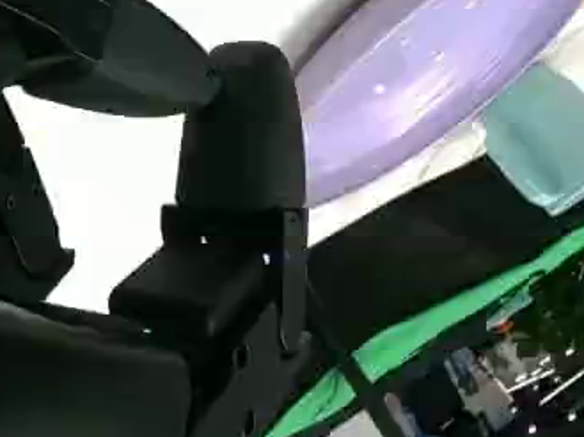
the mug at x=556, y=137 camera distance - 0.518 m
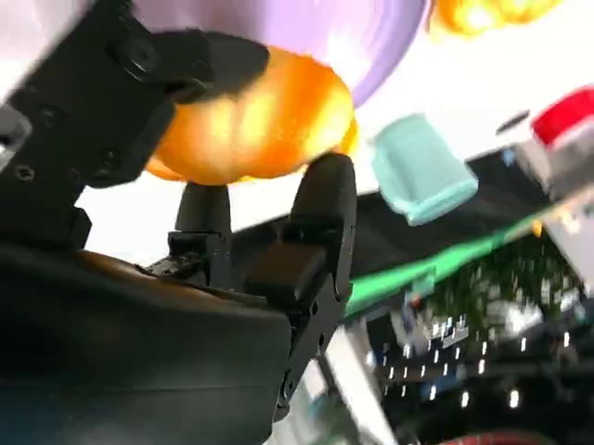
the plate at x=371, y=28 camera distance - 0.230 m
